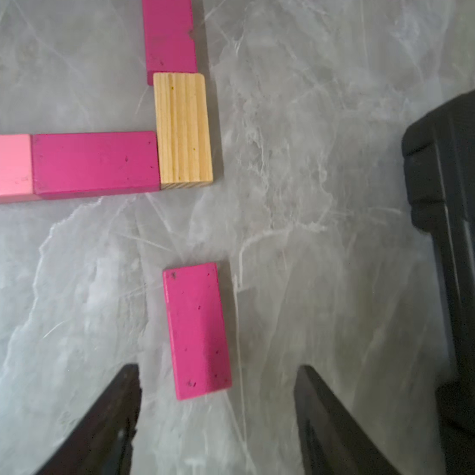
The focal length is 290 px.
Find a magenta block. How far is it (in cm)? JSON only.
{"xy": [202, 373], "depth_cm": 14.6}
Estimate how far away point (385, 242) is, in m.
0.20
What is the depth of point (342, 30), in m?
0.21
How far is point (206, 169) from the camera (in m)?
0.16
